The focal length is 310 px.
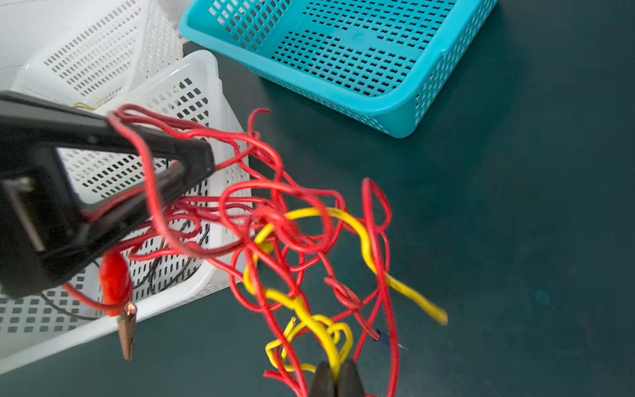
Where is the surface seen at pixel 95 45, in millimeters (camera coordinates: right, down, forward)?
(-414, -268, 604)

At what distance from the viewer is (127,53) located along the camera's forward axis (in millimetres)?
623

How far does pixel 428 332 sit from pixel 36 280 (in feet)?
0.815

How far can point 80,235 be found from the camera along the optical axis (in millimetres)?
137

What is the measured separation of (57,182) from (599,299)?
0.323 metres

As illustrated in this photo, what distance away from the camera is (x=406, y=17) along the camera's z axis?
387 millimetres

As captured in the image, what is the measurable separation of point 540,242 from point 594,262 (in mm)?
35

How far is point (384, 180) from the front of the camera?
1.045ft

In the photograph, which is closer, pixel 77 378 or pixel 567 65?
pixel 567 65

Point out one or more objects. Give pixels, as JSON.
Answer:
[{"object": "yellow cable", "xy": [362, 232]}, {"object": "black cable", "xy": [152, 273]}]

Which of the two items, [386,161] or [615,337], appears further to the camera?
[386,161]

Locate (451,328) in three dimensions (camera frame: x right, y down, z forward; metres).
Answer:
(0.109, 0.098, 0.243)

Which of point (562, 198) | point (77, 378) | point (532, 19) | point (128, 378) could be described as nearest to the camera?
point (562, 198)

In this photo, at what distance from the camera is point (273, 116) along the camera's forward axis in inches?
16.89

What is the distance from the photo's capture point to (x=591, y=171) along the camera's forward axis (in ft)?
0.784

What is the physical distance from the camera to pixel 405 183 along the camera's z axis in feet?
1.008

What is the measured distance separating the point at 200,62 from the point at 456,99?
0.923 feet

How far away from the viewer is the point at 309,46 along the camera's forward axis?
44.6cm
